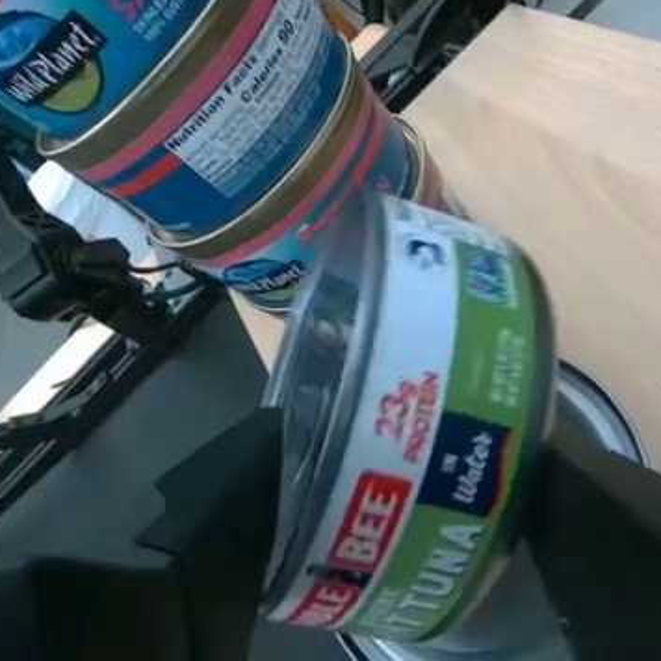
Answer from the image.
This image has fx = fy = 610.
Operator: sideways offset the tin at (214, 130) vs gripper
Robot: 42 millimeters left
Operator: Which one, up or down in the camera frame, makes the tool point straight at the tin at (214, 130)?
Robot: Up
Operator: Determine the axial distance between the fingertips and the tin at (214, 130).
Robot: 52 millimeters
